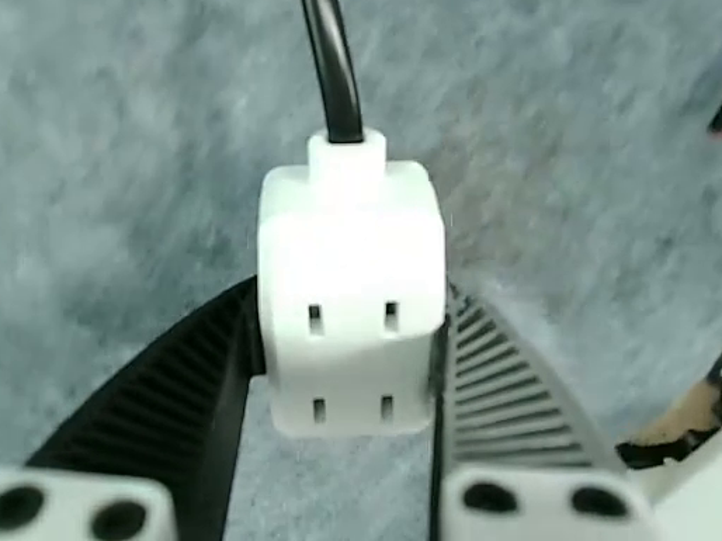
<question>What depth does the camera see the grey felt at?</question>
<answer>12.0 cm</answer>
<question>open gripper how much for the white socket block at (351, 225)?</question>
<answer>3.1 cm</answer>
